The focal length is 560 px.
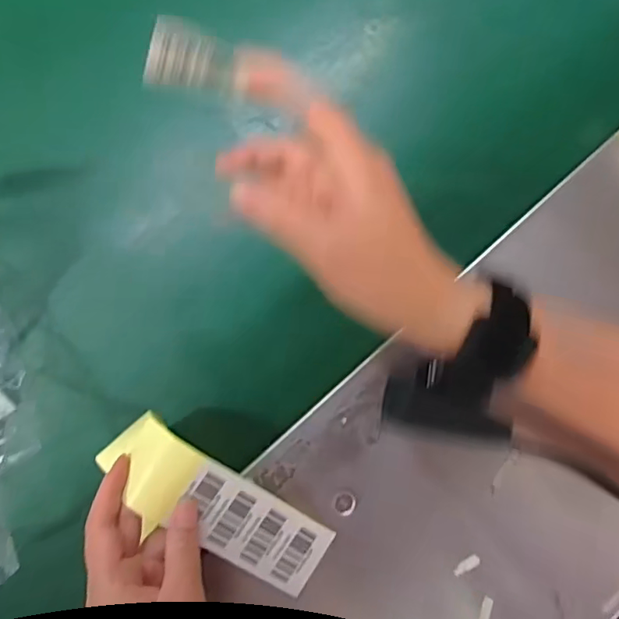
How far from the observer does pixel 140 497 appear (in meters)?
0.356

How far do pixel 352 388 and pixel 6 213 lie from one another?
313mm

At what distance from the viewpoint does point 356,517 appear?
1.667 ft

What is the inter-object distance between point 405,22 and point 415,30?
0.012 m

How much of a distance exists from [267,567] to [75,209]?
0.320 meters

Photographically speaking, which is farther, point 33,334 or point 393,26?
point 393,26

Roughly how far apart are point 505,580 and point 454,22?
513 millimetres

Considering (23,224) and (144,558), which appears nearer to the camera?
(144,558)

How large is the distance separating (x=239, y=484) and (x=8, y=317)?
227 mm

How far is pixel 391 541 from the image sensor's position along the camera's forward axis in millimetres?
504

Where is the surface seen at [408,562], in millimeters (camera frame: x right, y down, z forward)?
(88, 227, 499)

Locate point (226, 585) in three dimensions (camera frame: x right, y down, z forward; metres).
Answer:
(-0.062, 0.205, 0.413)

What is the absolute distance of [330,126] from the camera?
266mm

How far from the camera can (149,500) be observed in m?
0.355

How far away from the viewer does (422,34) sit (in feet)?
1.797

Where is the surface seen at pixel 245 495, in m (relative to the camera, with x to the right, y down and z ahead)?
(-0.042, 0.123, 0.369)

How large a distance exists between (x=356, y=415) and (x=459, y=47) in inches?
14.58

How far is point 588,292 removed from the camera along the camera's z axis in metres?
0.759

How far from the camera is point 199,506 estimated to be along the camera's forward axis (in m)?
0.361

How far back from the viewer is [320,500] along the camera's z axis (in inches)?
15.48

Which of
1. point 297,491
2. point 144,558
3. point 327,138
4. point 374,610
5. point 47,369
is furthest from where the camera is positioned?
point 374,610

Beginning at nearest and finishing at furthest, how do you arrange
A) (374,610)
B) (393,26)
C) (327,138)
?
(327,138) → (374,610) → (393,26)
